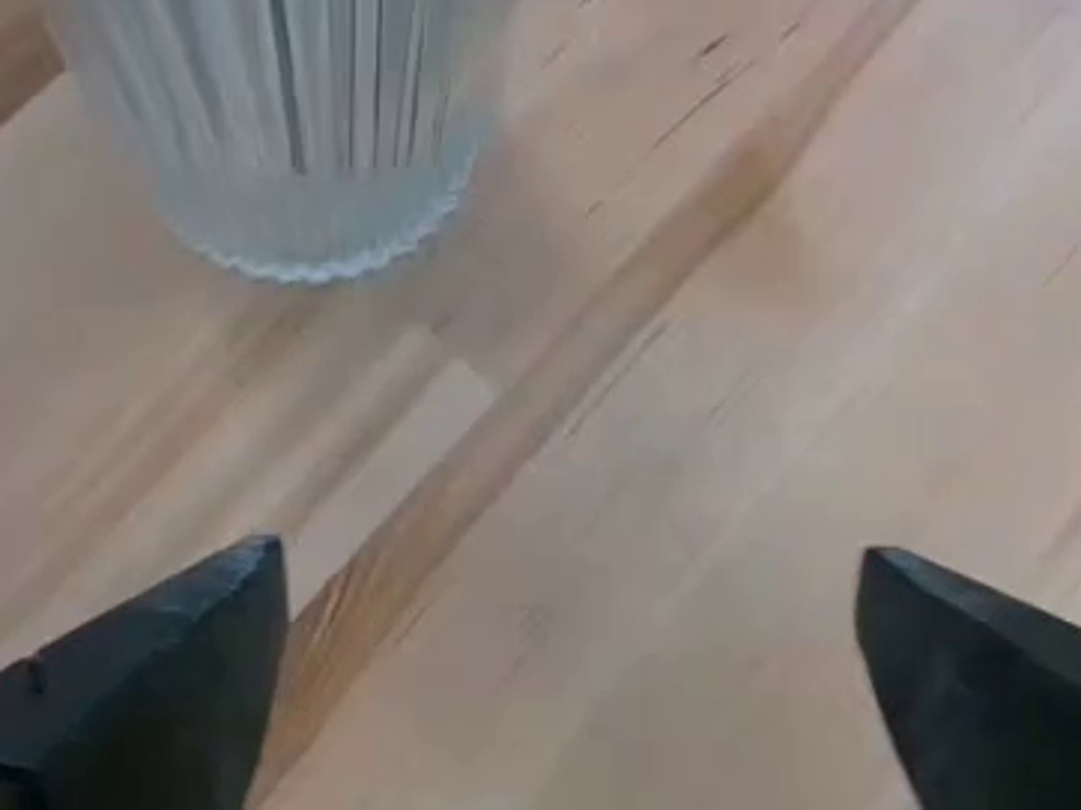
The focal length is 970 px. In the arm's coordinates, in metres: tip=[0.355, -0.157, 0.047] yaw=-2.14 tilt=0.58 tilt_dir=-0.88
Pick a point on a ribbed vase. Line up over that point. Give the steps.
Ribbed vase: pixel (297, 61)
Where the gripper would land: (506, 606)
Gap right in the picture ≈ -0.034 m
Gap up in the picture ≈ 0.059 m
Picture right, in the arm's axes = (cos(yaw), sin(yaw)) = (cos(-2.14), sin(-2.14)) = (-0.539, -0.842)
Picture up, in the arm's axes = (-sin(yaw), cos(yaw)) = (0.842, -0.539)
Move = gap right × picture right + gap up × picture up = -0.034 × (-0.539, -0.842) + 0.059 × (0.842, -0.539) = (0.068, -0.003) m
New position = tip + move = (0.355, -0.157) + (0.068, -0.003) = (0.423, -0.160) m
Length of the move = √(0.068² + (-0.003)²) = 0.068 m
Lined up already (within 0.02 m)? 0.068 ≥ 0.02, so no
